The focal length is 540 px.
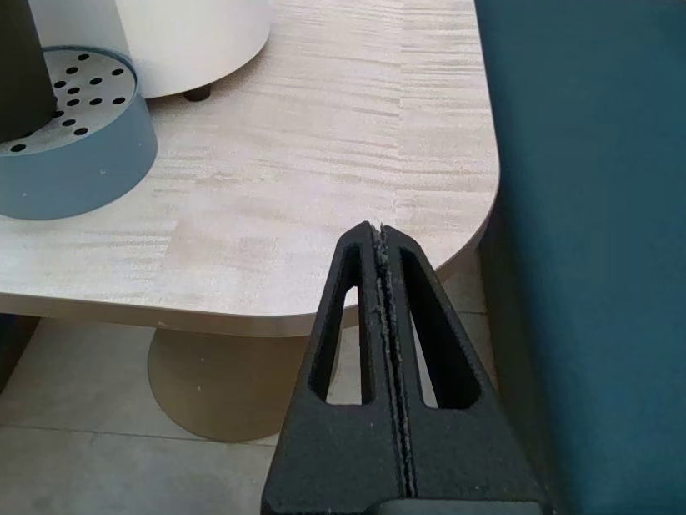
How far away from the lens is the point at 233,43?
0.404 m

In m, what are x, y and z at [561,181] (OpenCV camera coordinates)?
(0.326, -0.113, 0.823)

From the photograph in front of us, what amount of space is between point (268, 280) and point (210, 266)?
0.036 m

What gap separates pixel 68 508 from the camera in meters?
0.909

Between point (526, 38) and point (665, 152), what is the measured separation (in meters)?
0.387

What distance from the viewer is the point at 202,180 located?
0.357 meters

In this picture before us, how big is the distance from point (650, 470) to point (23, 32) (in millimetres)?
633

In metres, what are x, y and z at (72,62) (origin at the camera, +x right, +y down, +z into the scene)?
(-0.184, -0.132, 0.362)

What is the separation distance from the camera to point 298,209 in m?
0.341

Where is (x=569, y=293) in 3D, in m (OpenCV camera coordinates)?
(0.283, 0.045, 0.686)

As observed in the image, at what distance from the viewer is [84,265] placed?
0.307 meters

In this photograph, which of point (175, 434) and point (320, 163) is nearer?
point (320, 163)

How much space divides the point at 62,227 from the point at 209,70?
0.518 feet

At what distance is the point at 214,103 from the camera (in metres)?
0.416

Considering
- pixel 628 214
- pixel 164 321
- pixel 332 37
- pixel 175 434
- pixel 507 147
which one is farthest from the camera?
pixel 175 434

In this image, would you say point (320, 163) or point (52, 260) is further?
point (320, 163)

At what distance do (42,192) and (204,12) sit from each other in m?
0.163

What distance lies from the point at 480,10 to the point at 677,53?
0.395 metres

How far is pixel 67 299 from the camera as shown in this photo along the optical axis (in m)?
0.291

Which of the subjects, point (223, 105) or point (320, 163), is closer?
point (320, 163)

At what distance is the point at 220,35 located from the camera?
0.389m

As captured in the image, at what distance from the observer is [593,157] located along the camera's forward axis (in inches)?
33.98

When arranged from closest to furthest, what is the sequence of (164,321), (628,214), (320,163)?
(164,321) < (320,163) < (628,214)
